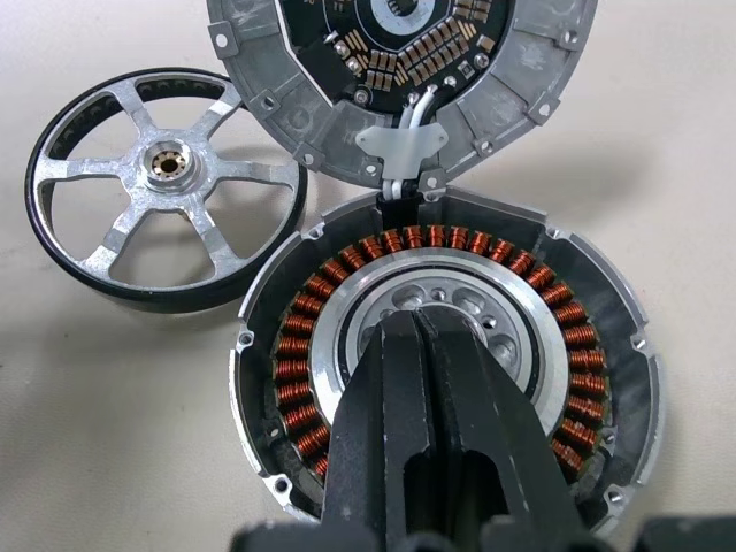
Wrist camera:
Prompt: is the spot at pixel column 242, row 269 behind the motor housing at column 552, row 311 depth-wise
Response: yep

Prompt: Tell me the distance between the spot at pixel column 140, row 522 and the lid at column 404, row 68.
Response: around 13.5 cm

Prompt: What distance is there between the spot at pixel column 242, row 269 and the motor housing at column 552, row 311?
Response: around 8.7 cm

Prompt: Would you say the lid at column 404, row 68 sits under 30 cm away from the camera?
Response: yep

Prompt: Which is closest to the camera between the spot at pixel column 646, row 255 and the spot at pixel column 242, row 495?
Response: the spot at pixel column 242, row 495

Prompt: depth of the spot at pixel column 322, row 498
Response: around 9.9 cm

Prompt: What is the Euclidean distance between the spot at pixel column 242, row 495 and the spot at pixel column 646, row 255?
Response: around 14.3 cm

